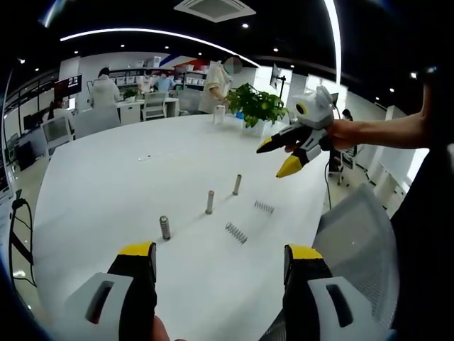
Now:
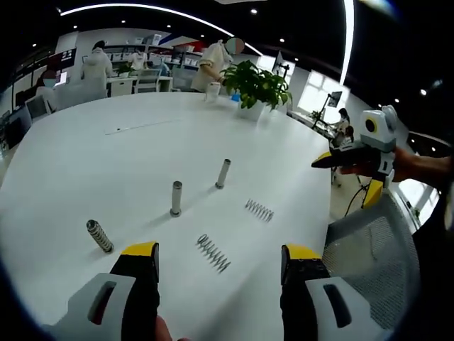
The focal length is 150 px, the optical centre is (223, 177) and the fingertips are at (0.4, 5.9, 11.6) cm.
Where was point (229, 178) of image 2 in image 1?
[241, 188]
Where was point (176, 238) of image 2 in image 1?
[211, 227]
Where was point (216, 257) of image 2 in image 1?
[238, 235]
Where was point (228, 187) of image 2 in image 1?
[241, 194]
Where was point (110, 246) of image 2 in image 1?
[169, 235]
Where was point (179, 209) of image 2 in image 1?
[211, 209]
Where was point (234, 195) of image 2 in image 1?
[246, 198]
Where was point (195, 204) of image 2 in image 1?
[219, 207]
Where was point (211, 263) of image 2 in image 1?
[235, 239]
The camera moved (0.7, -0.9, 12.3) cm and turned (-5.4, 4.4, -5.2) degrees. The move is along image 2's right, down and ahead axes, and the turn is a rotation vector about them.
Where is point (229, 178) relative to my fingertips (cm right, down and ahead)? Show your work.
Match in image 1: (241, 188)
Lens distortion: small
With the camera's turn undone = (241, 188) rotated by (5.4, -4.4, 5.2) degrees = (229, 175)
Shift in y = 175 − 178 = -3 px, too small to triangulate
Depth by eye ≈ 31.4 cm
Right of the camera = (x − centre x) × depth / focal length = (229 − 223) × 31.4 / 150 = 1.3 cm
Down from the camera = (y − centre y) × depth / focal length = (178 − 177) × 31.4 / 150 = 0.2 cm
From the fingertips = (right, down, depth) − fingertips = (1.3, 0.2, 31.4) − (0.4, 5.9, 11.6) = (0.9, -5.7, 19.8) cm
Between the fingers? no
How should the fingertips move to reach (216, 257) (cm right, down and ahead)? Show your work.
Match in image 1: (238, 235)
Lens distortion: small
With the camera's turn undone = (238, 235) rotated by (5.4, -4.4, 5.2) degrees = (222, 220)
Shift in y = 220 − 257 = -37 px
Pixels from centre = 220 − 177 = 43 px
Depth = (focal length × move down − pixels from centre × move ahead) / shift = (150 × (-0.9) − 43 × 12.3) / (-37) = (-135 − 528.9) / (-37) = -663.9 / (-37) = 17.9 cm
Right of the camera ≈ -1.0 cm
Down from the camera ≈ 10.6 cm
From the fingertips = (right, down, depth) − fingertips = (-1.0, 10.6, 17.9) − (0.4, 5.9, 11.6) = (-1.4, 4.7, 6.3) cm
Between the fingers? no
